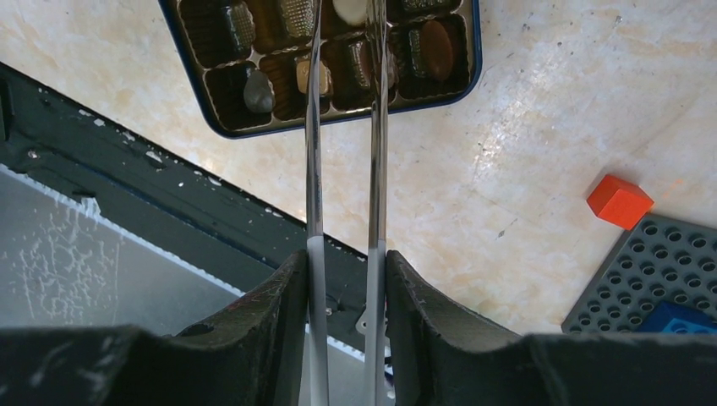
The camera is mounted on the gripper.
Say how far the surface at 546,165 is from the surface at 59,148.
46.2 cm
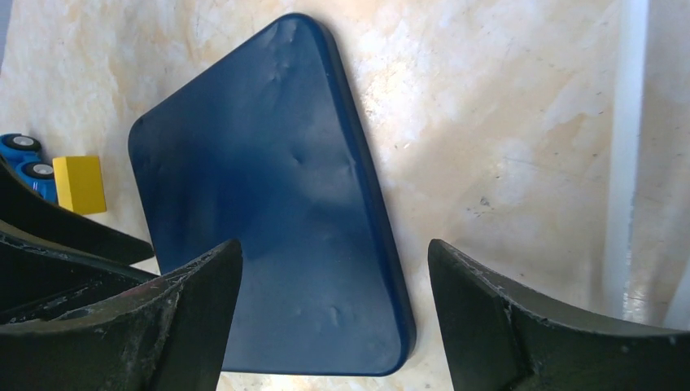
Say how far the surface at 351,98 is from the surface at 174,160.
13.7 cm
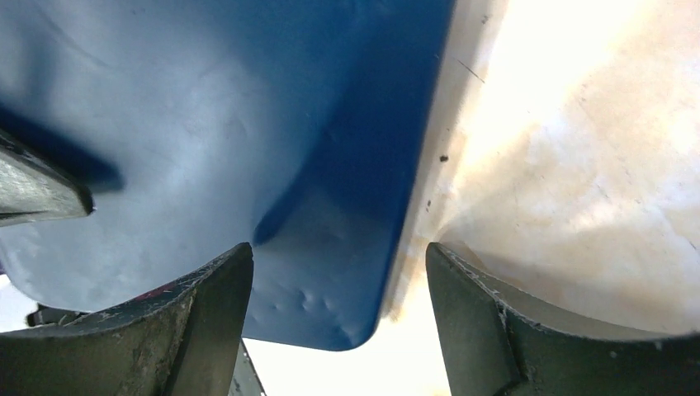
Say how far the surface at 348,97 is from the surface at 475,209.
6.0 cm
